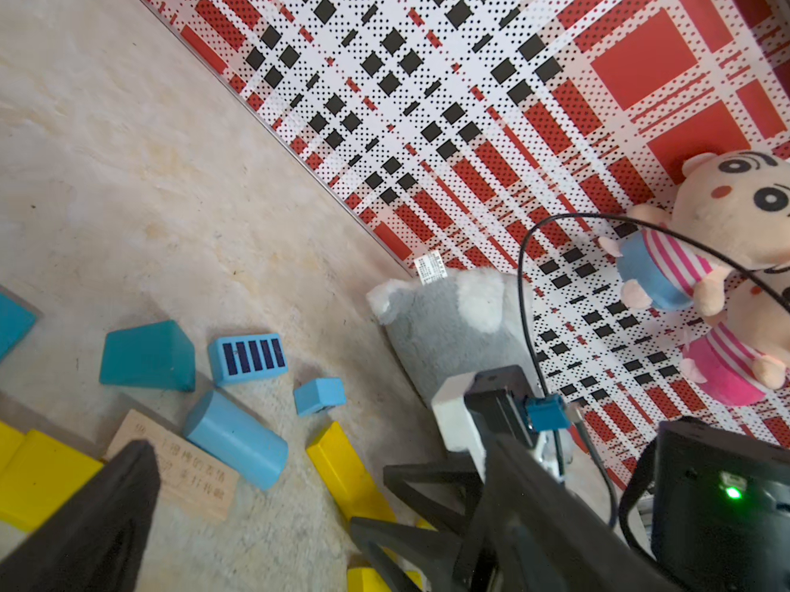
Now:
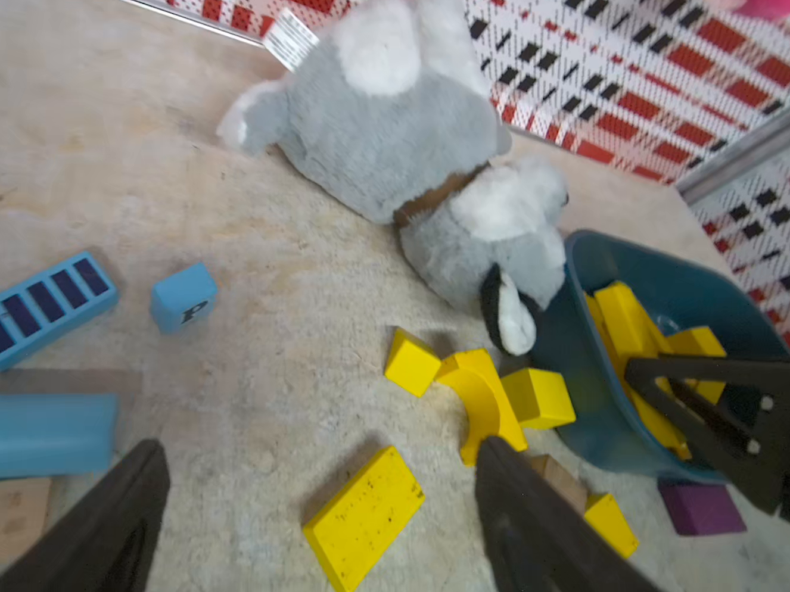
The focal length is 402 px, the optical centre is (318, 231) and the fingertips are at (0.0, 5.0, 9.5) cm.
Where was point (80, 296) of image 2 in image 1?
[271, 362]
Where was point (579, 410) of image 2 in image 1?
out of view
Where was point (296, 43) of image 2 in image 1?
[433, 271]
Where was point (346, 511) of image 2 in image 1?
out of view
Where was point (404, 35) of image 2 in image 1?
[498, 299]
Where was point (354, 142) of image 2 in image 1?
[448, 348]
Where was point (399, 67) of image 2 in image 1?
[491, 317]
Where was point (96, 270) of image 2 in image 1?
[281, 350]
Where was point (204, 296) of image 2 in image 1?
[338, 403]
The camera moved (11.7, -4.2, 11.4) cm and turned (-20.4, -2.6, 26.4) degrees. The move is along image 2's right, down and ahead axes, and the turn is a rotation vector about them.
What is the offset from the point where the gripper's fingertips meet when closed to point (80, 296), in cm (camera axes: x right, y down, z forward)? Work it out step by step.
Match in image 1: (271, 362)
Lens distortion: small
Without the rotation = (271, 362) rotated by (20.4, 2.6, -26.4) degrees = (319, 222)
Disparity in x = 319 − 80 = 239 px
Pixels from centre = 319 − 318 = 1 px
Depth = (focal length × move right − pixels from centre × move ahead) / disparity = (402 × 11.7 − 1 × 11.4) / 239 = (4703.4 − 11.4) / 239 = 4692 / 239 = 19.6 cm
Right of the camera ≈ -11.6 cm
Down from the camera ≈ 3.0 cm
From the fingertips = (right, down, depth) − fingertips = (-11.6, 3.0, 19.6) − (0.0, 5.0, 9.5) = (-11.6, -2.0, 10.1) cm
Between the fingers? no
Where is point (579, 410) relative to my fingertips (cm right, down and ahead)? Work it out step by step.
Match in image 1: out of view, so can't triangulate
Depth ≈ 26.4 cm
Right of the camera ≈ 17.2 cm
Down from the camera ≈ 11.0 cm
From the fingertips = (right, down, depth) − fingertips = (17.2, 11.0, 26.4) − (0.0, 5.0, 9.5) = (17.2, 6.0, 16.9) cm
Between the fingers? no
